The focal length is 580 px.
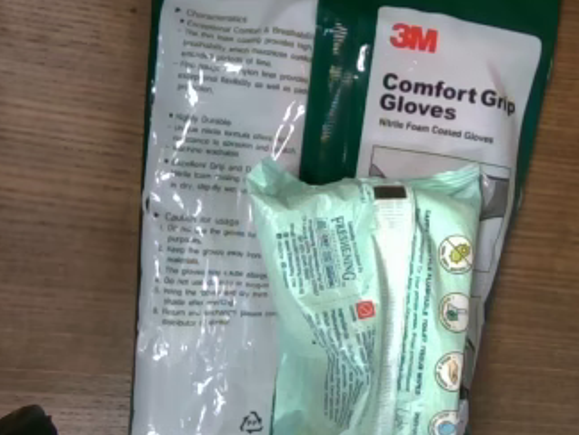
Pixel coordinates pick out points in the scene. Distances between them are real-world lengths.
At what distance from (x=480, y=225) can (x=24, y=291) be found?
166 millimetres

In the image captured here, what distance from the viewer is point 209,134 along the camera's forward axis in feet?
0.652

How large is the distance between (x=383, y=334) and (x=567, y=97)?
11.7 centimetres

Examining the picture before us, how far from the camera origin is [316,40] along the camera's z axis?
0.196 m

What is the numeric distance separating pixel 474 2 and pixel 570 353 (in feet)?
0.465

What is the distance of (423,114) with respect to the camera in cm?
19.7

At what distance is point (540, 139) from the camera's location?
0.692ft

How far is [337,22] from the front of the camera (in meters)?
0.196

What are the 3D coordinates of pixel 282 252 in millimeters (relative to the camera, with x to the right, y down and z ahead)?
(-2, 10, 175)

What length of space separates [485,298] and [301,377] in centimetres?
7.5

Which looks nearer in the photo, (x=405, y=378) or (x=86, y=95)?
(x=405, y=378)

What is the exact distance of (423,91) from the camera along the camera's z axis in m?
0.196

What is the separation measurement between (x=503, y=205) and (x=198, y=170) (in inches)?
4.18

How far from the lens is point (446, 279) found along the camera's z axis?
0.181 m

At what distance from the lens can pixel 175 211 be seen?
0.201 m

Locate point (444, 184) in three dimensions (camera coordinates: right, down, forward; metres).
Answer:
(0.053, -0.011, 0.193)

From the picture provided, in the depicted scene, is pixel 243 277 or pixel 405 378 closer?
pixel 405 378

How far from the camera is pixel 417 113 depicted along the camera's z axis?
19.7 cm

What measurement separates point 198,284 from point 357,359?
0.061m

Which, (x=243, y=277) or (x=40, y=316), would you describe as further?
(x=40, y=316)

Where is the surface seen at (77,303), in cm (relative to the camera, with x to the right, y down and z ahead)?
(-7.6, 3.2, 22.6)

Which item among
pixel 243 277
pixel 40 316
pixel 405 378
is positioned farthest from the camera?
pixel 40 316

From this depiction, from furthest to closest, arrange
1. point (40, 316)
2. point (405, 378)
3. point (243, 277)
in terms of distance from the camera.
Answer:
point (40, 316) > point (243, 277) > point (405, 378)
